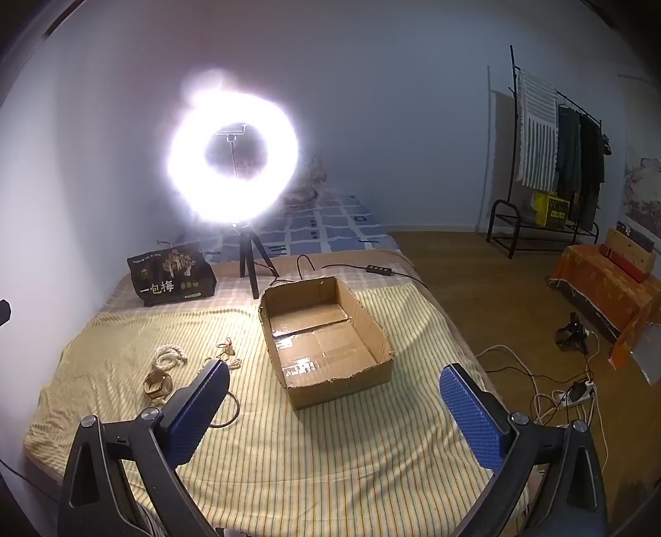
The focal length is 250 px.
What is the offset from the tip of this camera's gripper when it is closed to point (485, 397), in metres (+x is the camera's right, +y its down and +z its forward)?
(0.055, 0.003, -0.055)

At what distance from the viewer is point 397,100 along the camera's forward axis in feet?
4.693

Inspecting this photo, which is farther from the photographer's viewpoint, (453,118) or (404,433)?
(453,118)

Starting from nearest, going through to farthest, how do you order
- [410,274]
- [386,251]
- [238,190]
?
[238,190]
[410,274]
[386,251]

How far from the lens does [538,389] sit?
63.3 cm

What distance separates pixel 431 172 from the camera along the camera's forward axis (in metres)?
1.747

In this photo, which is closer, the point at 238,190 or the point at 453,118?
the point at 238,190

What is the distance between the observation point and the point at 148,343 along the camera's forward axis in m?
0.458

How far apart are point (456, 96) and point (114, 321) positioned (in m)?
2.417

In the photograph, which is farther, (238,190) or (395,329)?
(238,190)

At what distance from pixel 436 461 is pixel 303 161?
1334mm

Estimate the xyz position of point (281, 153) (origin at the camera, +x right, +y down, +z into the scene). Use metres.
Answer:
(-0.111, -0.294, 0.498)

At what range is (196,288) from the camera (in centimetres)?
60.4

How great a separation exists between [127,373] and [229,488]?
33.5 centimetres

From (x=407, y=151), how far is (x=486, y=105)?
91.6 cm

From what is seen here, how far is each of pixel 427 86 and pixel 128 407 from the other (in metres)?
2.296

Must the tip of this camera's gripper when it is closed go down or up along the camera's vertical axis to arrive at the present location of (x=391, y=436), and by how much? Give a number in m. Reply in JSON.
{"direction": "down", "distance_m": 0.170}

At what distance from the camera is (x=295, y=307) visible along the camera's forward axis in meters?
0.557

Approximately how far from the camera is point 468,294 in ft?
3.889

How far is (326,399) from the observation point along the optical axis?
1.157 feet

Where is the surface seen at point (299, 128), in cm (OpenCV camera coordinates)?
(-22.7, -110.0, 150.5)

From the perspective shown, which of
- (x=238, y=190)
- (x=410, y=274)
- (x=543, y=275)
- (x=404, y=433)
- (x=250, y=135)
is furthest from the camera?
(x=543, y=275)

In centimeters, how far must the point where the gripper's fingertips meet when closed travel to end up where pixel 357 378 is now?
23.0

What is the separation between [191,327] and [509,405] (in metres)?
0.950

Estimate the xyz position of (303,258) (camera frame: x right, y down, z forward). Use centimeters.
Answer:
(-8.9, -8.9, 79.3)

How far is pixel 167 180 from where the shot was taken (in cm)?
98.2

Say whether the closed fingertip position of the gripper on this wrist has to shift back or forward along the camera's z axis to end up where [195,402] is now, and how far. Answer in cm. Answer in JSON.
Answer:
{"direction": "back", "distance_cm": 5.3}
